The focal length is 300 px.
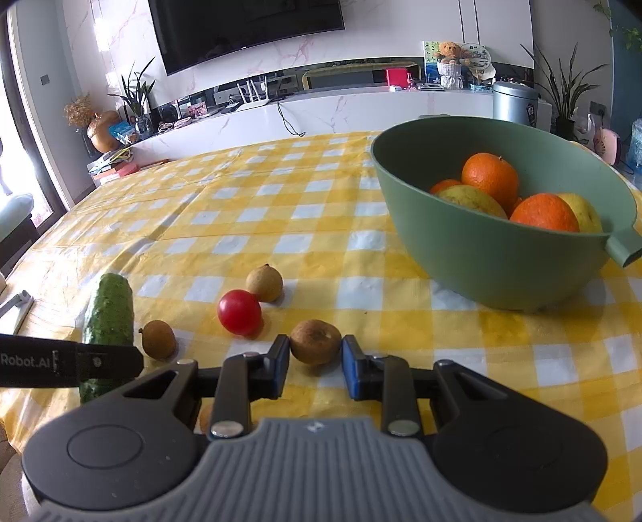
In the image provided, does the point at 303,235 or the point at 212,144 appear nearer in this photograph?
the point at 303,235

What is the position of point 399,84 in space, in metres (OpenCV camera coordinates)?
(0.475, -1.069, 1.446)

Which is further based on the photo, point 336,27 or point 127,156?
point 127,156

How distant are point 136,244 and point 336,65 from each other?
5.821 feet

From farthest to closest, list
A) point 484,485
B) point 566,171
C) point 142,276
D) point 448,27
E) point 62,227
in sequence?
1. point 448,27
2. point 62,227
3. point 142,276
4. point 566,171
5. point 484,485

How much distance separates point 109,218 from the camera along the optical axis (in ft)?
1.39

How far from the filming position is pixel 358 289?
0.20 meters

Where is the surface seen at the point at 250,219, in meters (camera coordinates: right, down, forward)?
(-0.069, -0.053, 0.308)

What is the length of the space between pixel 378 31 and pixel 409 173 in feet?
5.72

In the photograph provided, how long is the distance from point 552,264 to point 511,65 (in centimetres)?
204.4

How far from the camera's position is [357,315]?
0.19 meters

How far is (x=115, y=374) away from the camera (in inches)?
4.98

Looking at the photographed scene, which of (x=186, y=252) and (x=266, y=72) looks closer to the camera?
(x=186, y=252)

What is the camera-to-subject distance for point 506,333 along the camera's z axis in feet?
0.51

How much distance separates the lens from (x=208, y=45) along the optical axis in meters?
1.43

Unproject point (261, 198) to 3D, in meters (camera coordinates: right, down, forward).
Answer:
(-0.064, -0.084, 0.342)

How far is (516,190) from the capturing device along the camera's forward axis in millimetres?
173

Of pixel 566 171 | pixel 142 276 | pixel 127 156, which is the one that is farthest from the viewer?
pixel 127 156

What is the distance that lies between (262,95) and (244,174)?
1.61m

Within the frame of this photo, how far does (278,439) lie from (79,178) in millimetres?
3080

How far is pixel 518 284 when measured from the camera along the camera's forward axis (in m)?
0.13

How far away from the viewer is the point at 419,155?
237mm

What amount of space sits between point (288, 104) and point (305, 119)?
134 mm
